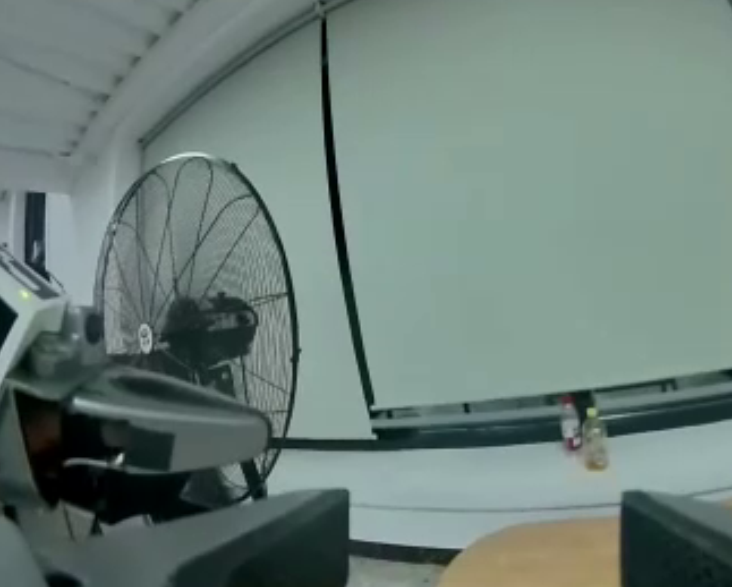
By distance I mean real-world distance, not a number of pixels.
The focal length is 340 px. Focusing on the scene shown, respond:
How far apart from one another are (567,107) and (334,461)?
184.1 centimetres

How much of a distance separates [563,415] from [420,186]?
1.023 meters

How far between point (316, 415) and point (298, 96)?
5.053ft

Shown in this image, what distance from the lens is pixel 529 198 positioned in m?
1.094

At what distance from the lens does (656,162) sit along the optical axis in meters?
0.855

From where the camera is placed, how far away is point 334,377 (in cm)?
155.3

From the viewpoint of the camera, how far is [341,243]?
1512 mm

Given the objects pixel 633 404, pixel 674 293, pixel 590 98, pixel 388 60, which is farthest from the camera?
pixel 388 60

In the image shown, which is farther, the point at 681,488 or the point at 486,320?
the point at 486,320

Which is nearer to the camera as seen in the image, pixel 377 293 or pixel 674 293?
pixel 674 293

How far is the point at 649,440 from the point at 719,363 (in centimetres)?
39.1

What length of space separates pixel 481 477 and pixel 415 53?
1722mm

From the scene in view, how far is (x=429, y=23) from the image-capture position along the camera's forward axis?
50.74 inches

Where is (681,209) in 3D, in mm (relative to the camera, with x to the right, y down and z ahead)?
(1010, -316, 814)

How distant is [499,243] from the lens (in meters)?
1.153

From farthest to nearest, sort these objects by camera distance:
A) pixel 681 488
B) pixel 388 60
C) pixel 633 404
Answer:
1. pixel 388 60
2. pixel 633 404
3. pixel 681 488

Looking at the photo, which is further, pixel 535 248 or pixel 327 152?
pixel 327 152

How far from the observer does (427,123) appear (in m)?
1.294

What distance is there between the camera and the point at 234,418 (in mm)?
176

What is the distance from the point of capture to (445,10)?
1.252 m

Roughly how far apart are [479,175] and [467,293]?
0.441 metres

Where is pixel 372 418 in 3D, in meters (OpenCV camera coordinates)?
(0.014, 0.543, 1.471)

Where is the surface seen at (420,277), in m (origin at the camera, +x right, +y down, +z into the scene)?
(0.205, -0.063, 1.318)
